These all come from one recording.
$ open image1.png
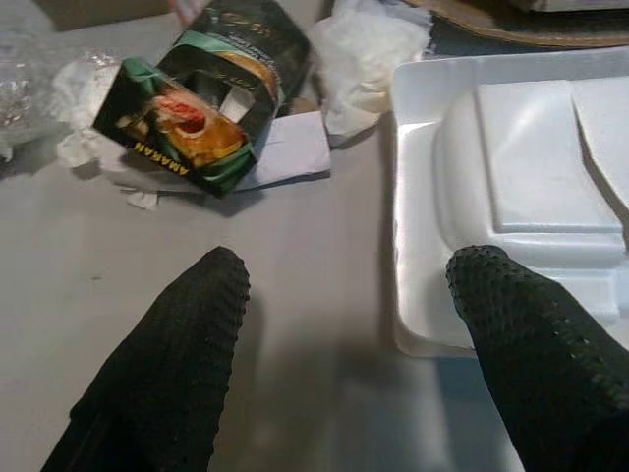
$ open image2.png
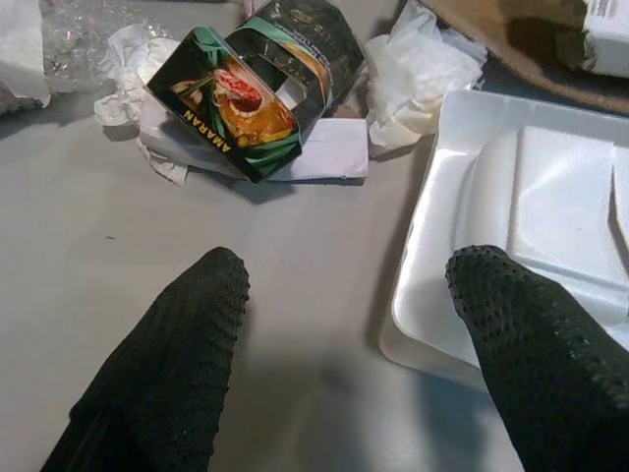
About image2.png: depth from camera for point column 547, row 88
Around 20.1 cm
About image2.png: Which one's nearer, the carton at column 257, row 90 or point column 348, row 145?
The carton at column 257, row 90
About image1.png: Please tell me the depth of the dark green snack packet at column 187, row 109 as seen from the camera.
Around 14.5 cm
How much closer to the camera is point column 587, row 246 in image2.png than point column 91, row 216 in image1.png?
7.0 cm
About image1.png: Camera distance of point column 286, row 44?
Around 18.7 cm
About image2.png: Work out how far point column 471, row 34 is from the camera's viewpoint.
Around 19.0 cm
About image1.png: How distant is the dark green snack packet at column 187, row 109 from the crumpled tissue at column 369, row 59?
Around 8.1 cm
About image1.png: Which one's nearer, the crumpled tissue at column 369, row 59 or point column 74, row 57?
The crumpled tissue at column 369, row 59
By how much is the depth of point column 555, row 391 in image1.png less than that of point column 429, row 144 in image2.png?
12.8 cm
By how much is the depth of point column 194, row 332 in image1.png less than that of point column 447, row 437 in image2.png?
5.5 cm
